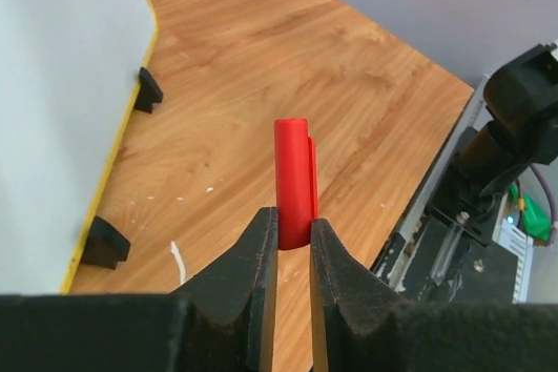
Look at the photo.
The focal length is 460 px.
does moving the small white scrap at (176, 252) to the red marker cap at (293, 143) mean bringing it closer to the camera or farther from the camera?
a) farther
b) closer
b
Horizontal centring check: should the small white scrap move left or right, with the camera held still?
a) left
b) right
b
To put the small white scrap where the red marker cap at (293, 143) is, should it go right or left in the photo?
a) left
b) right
b
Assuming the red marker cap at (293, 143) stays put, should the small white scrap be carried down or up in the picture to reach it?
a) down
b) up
b
